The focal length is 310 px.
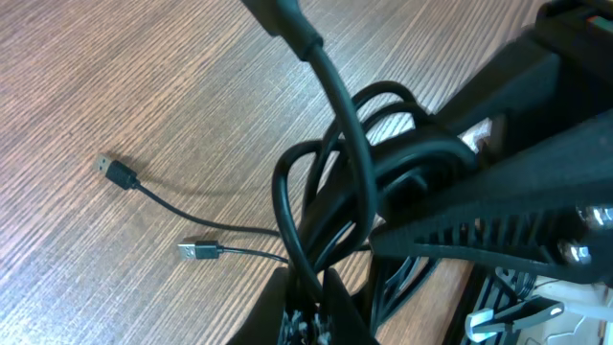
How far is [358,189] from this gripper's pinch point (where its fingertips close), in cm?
3.5

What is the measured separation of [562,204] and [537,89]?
1.64 inches

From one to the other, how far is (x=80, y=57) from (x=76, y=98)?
1.20 inches

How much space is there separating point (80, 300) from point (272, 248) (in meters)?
0.136

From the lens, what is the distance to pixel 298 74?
28.9 centimetres

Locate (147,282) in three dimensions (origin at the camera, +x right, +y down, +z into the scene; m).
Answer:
(-0.115, 0.078, 0.222)

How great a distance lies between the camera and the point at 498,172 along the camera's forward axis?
8.8 centimetres

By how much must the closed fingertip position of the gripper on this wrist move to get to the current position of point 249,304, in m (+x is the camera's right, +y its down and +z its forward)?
(-0.045, 0.071, 0.154)

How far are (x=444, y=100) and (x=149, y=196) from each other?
0.327m

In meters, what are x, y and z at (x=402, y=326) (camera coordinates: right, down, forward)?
(0.095, 0.152, 0.306)

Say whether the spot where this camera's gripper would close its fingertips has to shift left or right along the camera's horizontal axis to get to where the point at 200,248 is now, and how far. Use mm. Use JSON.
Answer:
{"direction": "left", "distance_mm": 80}

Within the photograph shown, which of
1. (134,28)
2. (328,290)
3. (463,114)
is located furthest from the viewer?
(134,28)

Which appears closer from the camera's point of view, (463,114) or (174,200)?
(463,114)

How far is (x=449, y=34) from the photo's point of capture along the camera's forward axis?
380 millimetres

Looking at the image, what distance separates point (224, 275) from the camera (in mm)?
244

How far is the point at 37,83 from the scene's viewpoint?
0.208m

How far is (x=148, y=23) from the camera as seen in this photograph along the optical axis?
0.240 metres

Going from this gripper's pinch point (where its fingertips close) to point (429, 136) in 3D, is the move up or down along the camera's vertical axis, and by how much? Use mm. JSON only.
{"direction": "up", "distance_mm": 45}

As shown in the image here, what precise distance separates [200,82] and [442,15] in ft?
1.011

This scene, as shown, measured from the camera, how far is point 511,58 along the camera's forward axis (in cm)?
10.2

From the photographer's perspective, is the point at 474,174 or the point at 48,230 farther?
the point at 48,230

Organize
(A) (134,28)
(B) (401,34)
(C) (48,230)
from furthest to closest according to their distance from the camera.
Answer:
(B) (401,34) → (A) (134,28) → (C) (48,230)

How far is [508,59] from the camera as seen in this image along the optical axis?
10.3 centimetres

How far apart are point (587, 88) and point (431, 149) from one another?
4.9cm

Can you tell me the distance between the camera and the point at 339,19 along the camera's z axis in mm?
315

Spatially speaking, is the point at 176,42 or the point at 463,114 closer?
the point at 463,114

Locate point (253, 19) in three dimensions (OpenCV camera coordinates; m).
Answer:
(-0.048, -0.137, 0.276)
